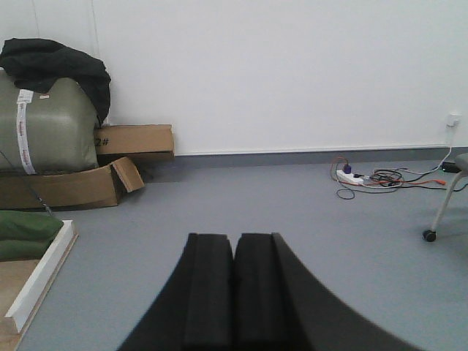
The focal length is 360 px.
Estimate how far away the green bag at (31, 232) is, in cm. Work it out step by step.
True size ≈ 20.0 cm
Edge pixels: (31, 213), (31, 259)
Size in pixels = 259 - 213 = 46 px
Depth = focal length × true size / size in pixels = 360 × 20.0 / 46 = 156.5 cm
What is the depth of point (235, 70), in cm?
240.1
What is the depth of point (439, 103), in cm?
261.7
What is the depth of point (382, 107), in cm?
258.6
